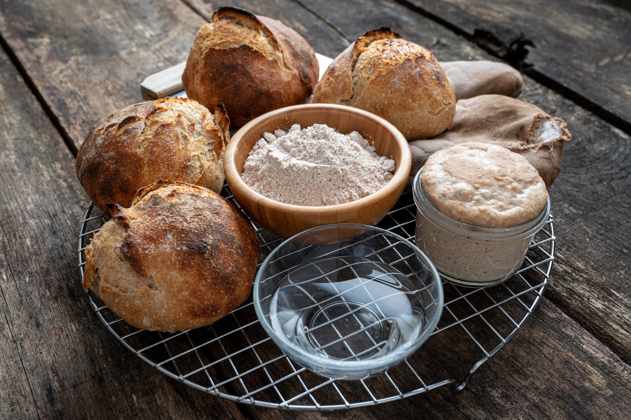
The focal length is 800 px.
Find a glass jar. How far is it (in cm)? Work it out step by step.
Location: (472, 243)
Opposite edges: (416, 228), (525, 256)
Size in the image = sqrt((525 - 416)^2 + (256 - 228)^2) = 113 px
True size: about 8.1 cm
Distance = focal length * true size / size in the image = 800 * 8.1 / 113 = 57.3 cm
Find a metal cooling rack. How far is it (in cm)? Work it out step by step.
Location: (297, 387)
Opposite edges: (134, 353), (532, 311)
Size in the image = sqrt((532 - 134)^2 + (353 - 311)^2) = 400 px
True size: about 27.9 cm
Distance = focal length * true size / size in the image = 800 * 27.9 / 400 = 55.8 cm
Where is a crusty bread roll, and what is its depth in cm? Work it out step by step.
Location: (173, 258)
Opposite edges: (84, 273), (257, 243)
Size in the image = sqrt((257 - 84)^2 + (273 - 243)^2) = 176 px
True size: about 11.9 cm
Distance = focal length * true size / size in the image = 800 * 11.9 / 176 = 54.1 cm
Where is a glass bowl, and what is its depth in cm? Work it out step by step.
Location: (348, 299)
Opposite edges: (253, 296), (442, 303)
Size in the image = sqrt((442 - 253)^2 + (303 - 296)^2) = 189 px
True size: about 13.3 cm
Distance = focal length * true size / size in the image = 800 * 13.3 / 189 = 56.3 cm
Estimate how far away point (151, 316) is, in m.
0.532
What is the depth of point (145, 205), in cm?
55.5
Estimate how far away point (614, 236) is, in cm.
65.0
